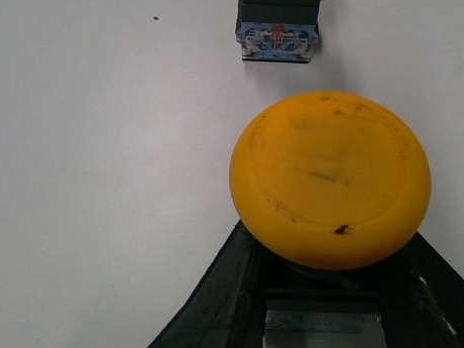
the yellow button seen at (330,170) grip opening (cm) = 4
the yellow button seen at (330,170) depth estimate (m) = 0.07
